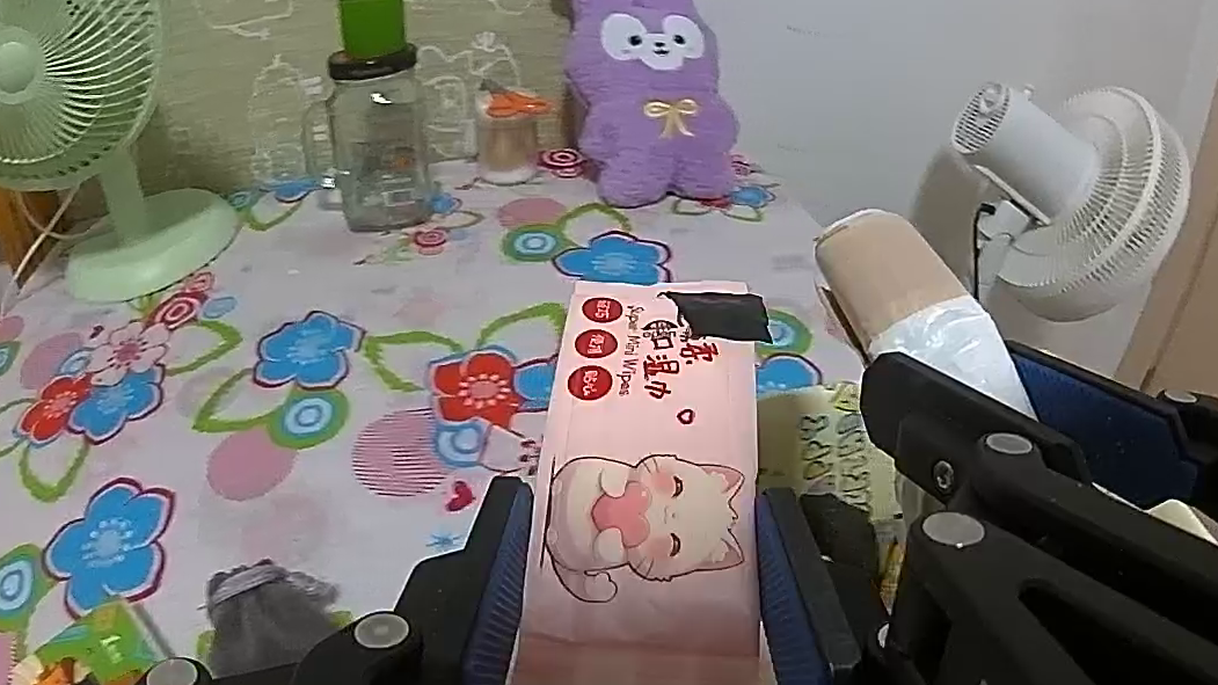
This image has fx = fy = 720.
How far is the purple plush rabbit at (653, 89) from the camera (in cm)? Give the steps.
Physical span ≈ 11.8 cm
Edges: (584, 102), (718, 77)
Apparent span = √((718 − 584)² + (102 − 77)²) = 136 px
Distance = focal length × physical span ÷ apparent span = 720 × 11.8 ÷ 136 = 62.5 cm
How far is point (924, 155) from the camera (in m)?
0.833
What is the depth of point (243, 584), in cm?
23.5
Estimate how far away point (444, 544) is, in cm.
30.4
